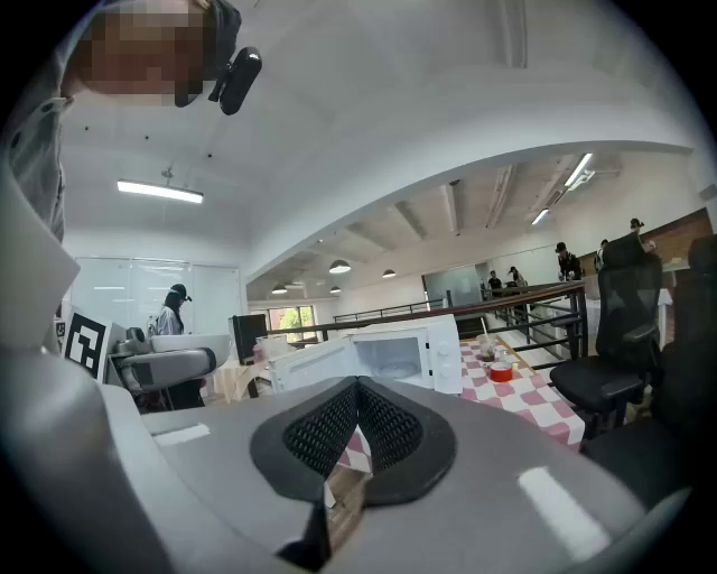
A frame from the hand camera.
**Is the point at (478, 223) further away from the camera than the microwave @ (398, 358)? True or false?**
True.

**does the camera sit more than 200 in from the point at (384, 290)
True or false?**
True.

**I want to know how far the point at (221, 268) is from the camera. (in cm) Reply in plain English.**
Along the camera's viewing axis, the point at (221, 268) is 297.1 cm out.

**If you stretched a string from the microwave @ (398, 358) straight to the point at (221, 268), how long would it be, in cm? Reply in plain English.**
The actual distance between the microwave @ (398, 358) and the point at (221, 268) is close to 382.9 cm.

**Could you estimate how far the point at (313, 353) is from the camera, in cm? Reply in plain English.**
The point at (313, 353) appears at a camera distance of 58.3 cm.

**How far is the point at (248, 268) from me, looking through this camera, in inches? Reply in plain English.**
Looking through the camera, the point at (248, 268) is about 136.6 in away.

